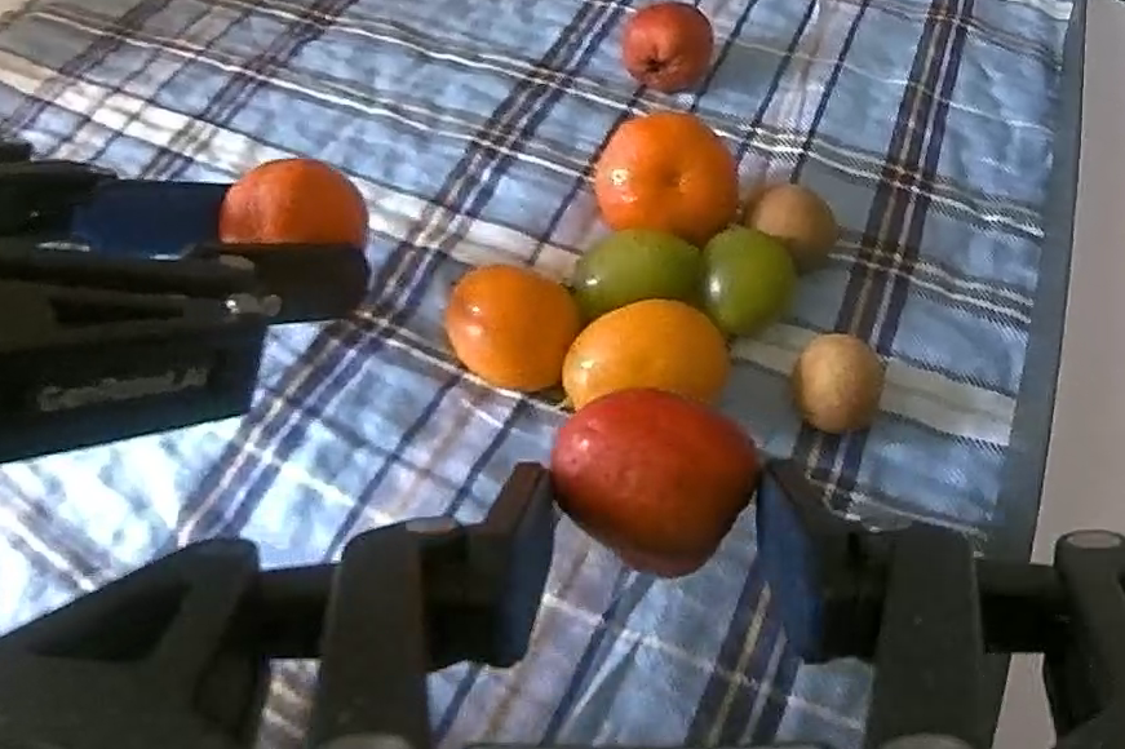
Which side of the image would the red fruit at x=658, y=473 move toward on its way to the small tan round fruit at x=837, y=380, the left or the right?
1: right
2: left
1
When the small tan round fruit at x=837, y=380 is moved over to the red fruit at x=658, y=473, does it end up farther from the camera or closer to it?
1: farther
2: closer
2
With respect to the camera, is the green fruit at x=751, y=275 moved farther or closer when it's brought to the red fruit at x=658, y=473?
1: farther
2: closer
2
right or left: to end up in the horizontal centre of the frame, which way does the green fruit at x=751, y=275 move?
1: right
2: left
2
